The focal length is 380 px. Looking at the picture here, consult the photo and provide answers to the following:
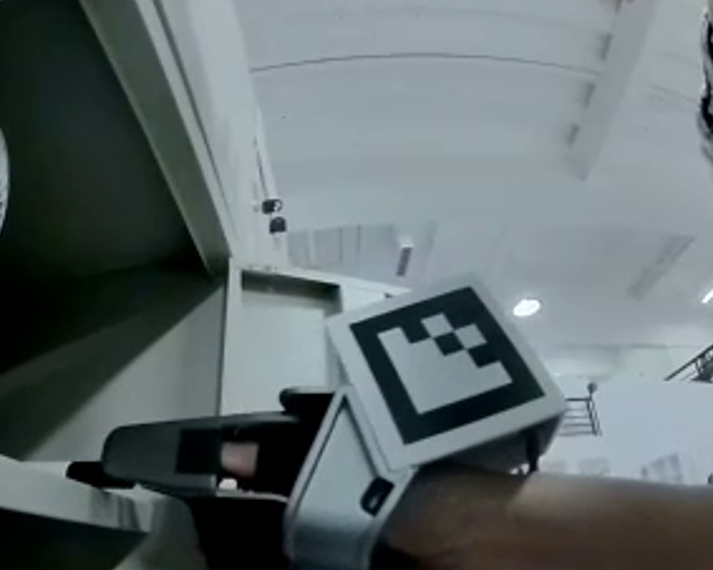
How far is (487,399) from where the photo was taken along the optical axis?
12.0 cm

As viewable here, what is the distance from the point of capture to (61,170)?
24.5 centimetres

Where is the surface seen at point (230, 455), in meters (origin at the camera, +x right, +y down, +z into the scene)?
(-0.046, 0.063, 0.127)

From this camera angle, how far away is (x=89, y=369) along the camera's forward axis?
27.8 centimetres

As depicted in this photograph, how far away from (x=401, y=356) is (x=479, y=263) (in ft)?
9.163

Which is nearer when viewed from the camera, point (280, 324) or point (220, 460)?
point (220, 460)

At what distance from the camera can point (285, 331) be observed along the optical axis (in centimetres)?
32.4

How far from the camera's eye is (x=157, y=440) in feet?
0.429

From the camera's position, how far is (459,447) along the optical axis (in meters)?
0.109

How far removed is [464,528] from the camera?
0.365 ft

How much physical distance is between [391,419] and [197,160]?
8.81 inches

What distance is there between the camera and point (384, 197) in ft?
7.358

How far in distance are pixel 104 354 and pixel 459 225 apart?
239.0 centimetres

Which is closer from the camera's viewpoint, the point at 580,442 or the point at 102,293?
the point at 102,293

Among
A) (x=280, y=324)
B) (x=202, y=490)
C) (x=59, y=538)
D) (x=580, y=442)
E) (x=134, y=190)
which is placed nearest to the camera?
(x=202, y=490)

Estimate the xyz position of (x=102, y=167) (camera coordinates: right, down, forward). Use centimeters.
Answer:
(-18.1, -10.1, 25.5)

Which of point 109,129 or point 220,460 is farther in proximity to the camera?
point 109,129

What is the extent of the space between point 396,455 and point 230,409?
0.616 ft

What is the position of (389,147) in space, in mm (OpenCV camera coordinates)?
(175, -686, 2028)

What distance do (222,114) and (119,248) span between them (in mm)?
159

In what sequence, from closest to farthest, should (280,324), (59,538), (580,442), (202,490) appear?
(202,490)
(59,538)
(280,324)
(580,442)

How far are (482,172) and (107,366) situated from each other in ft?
7.326

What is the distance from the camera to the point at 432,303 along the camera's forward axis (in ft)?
0.487
